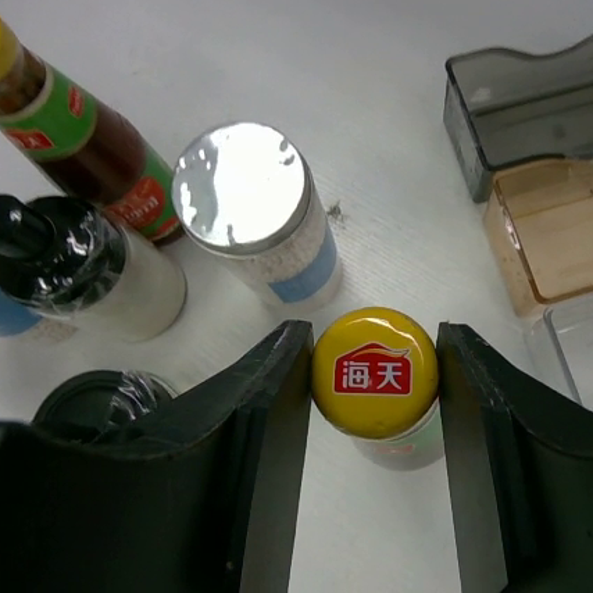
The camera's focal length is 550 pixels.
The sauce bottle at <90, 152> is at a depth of 263 mm.
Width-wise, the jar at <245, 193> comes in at 54 mm.
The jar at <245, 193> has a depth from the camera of 224 mm.
